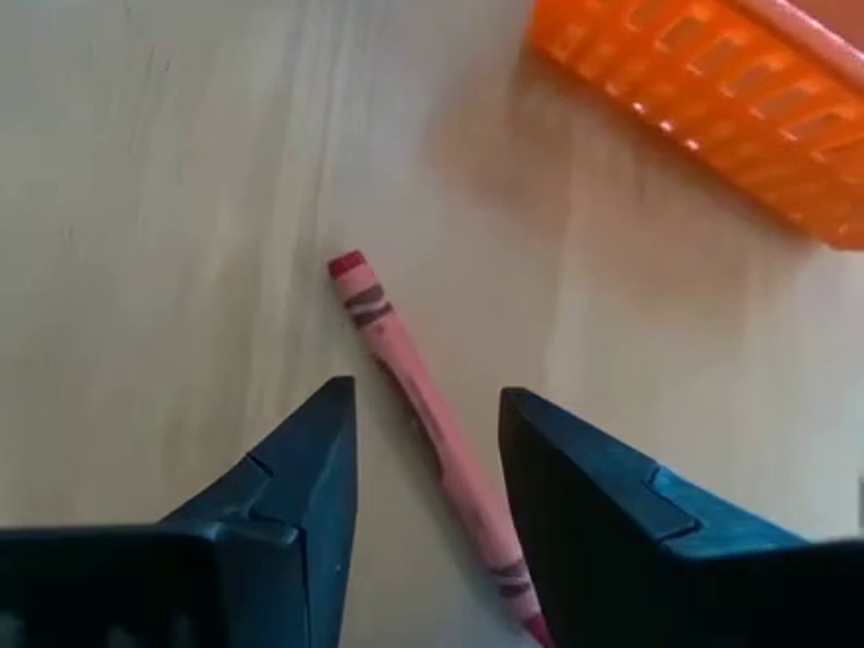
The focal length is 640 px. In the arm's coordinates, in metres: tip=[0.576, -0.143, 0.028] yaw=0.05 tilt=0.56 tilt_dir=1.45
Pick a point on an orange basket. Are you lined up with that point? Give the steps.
Orange basket: pixel (766, 105)
Spot straight below the gripper: (424, 411)
Error right in the image ~ 0.056 m
Error up in the image ~ 0.052 m
Image right, in the arm's axes = (cos(yaw), sin(yaw)) = (cos(0.05), sin(0.05)) = (0.999, 0.050)
Image up, in the arm's axes = (-sin(yaw), cos(yaw)) = (-0.050, 0.999)
Move = error right * image right + error up * image up = 0.056 * (0.999, 0.050) + 0.052 * (-0.050, 0.999) = (0.053, 0.055) m
Goal = tip + move = (0.576, -0.143) + (0.053, 0.055) = (0.629, -0.088) m
Length of the move = sqrt(0.053**2 + 0.055**2) = 0.076 m
Lined up (within 0.02 m)? 0.076 >= 0.02, so no
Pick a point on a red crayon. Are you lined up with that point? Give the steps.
Red crayon: pixel (382, 329)
Spot straight below the gripper: (424, 411)
Error right in the image ~ -0.008 m
Error up in the image ~ 0.016 m
Image right, in the arm's axes = (cos(yaw), sin(yaw)) = (cos(0.05), sin(0.05)) = (0.999, 0.050)
Image up, in the arm's axes = (-sin(yaw), cos(yaw)) = (-0.050, 0.999)
Move = error right * image right + error up * image up = -0.008 * (0.999, 0.050) + 0.016 * (-0.050, 0.999) = (-0.009, 0.016) m
Goal = tip + move = (0.576, -0.143) + (-0.009, 0.016) = (0.567, -0.127) m
Length of the move = sqrt((-0.009)**2 + 0.016**2) = 0.018 m
Lined up (within 0.02 m)? 0.018 < 0.02, so yes
